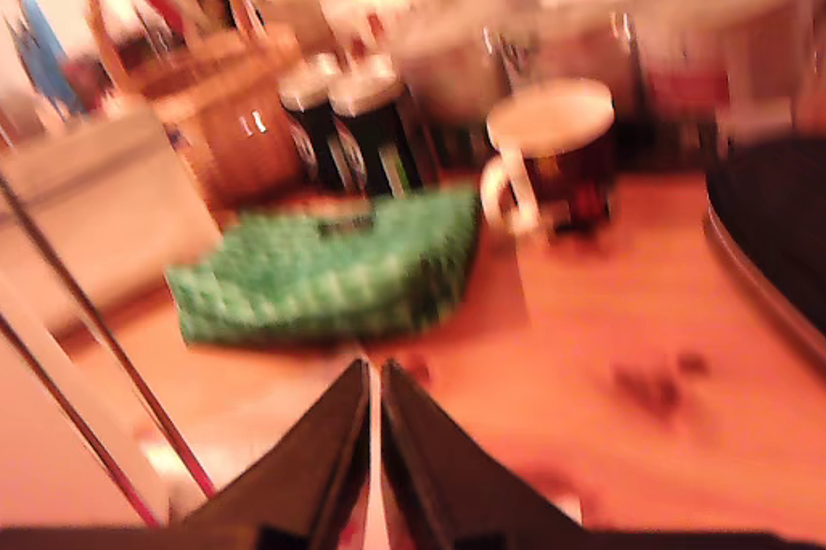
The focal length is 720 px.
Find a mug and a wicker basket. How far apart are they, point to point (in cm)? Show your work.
Mug: at (571, 192), depth ≈ 47.6 cm
Wicker basket: at (211, 89), depth ≈ 64.5 cm
Gap across the image ≈ 28.9 cm
Depth gap = 64.5 − 47.6 = 16.9 cm
Total distance = √(gap across the image² + depth gap²) = √(28.9² + 16.9²) = 33.5 cm
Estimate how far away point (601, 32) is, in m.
0.50
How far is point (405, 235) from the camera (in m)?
0.49
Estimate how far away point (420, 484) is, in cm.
8.8
